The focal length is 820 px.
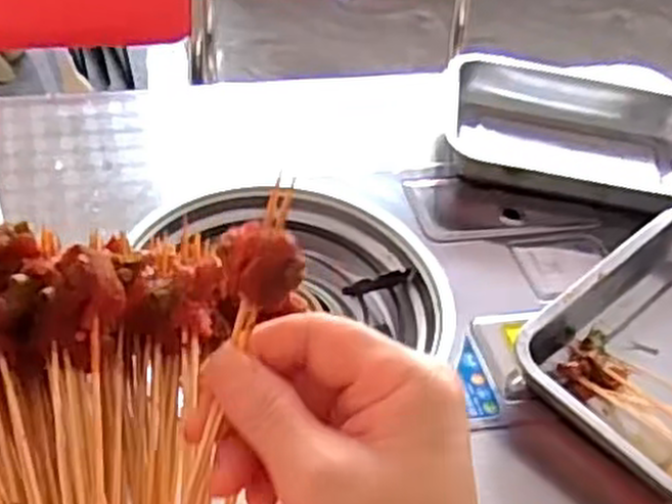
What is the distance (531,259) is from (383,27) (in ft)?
5.326

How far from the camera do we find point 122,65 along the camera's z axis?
7.172ft

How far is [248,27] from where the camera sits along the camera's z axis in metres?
2.433

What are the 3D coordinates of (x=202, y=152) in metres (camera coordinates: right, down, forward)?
(-0.158, -0.110, 0.971)

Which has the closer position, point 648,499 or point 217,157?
point 648,499

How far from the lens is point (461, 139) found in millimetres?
1037

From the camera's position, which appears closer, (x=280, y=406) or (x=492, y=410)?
(x=280, y=406)

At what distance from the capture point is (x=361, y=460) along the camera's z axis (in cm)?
22.6

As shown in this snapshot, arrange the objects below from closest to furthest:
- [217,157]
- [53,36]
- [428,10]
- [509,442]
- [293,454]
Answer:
[293,454], [509,442], [217,157], [53,36], [428,10]

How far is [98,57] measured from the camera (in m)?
2.185

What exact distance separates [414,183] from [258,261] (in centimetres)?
72.3

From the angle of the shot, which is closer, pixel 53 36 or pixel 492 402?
pixel 492 402

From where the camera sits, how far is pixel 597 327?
83.4 cm

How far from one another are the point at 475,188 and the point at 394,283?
172 mm

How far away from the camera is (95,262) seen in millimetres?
272

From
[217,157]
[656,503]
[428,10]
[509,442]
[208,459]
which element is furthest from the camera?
[428,10]

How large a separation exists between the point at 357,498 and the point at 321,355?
0.051 metres

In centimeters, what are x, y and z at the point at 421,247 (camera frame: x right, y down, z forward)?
(8.8, 0.0, 88.3)

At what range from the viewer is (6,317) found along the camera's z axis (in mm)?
273

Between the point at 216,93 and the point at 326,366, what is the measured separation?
853mm

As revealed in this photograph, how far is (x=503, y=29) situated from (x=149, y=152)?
1.944m

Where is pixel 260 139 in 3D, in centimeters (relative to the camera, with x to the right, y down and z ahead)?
(-9.4, -12.8, 100.7)

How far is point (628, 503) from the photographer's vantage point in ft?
2.382
